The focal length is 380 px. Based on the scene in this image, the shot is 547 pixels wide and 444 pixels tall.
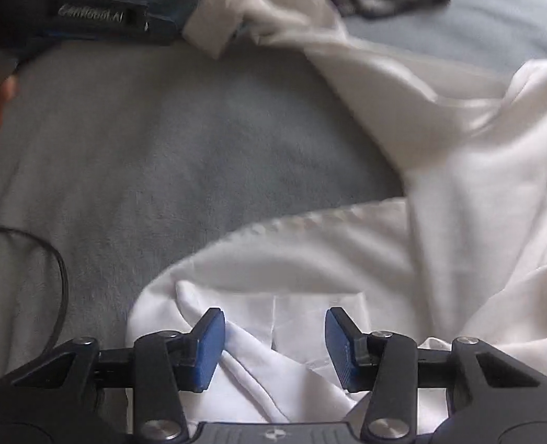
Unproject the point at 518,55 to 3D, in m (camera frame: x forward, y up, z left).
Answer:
(0.320, 0.174, -0.254)

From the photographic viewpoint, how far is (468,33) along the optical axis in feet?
1.151

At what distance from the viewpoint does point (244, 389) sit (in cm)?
14.4

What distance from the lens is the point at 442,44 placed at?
34.1 cm

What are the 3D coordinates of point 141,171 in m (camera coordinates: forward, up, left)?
(0.294, 0.040, 0.104)

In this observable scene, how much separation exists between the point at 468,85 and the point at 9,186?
0.414 metres

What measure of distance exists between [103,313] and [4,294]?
104 millimetres

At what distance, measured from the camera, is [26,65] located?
0.437 m

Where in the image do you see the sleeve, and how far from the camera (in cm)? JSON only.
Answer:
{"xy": [237, 6], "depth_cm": 29.2}

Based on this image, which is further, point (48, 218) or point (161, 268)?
point (48, 218)

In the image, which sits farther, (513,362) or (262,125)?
(262,125)

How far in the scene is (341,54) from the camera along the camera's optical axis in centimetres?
28.2

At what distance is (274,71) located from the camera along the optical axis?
13.44 inches

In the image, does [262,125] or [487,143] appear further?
[262,125]

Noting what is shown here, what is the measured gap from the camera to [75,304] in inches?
9.32

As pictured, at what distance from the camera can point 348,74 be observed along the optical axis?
28.0cm

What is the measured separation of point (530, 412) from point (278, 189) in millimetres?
220

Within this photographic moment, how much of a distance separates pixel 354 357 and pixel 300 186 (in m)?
0.174
